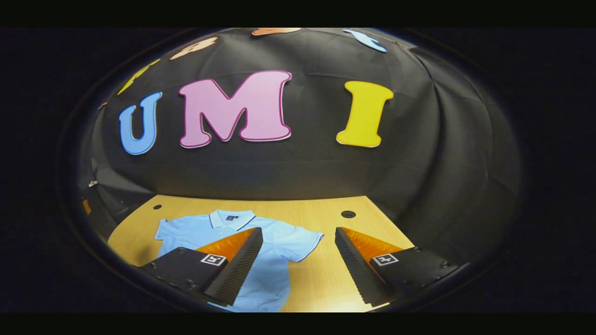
camera depth of the surface at (209, 238) (inches)	13.3
the surface at (341, 270) camera depth (inches)	10.0
the wooden table seen at (326, 279) z-depth (inches)	9.1
true distance the wooden table seen at (326, 279) to the surface at (280, 138) (inches)	18.0
the surface at (408, 217) camera depth (inches)	22.0
measured depth of the surface at (389, 196) (inches)	22.8
lens-to-surface at (280, 138) distance (inches)	16.3
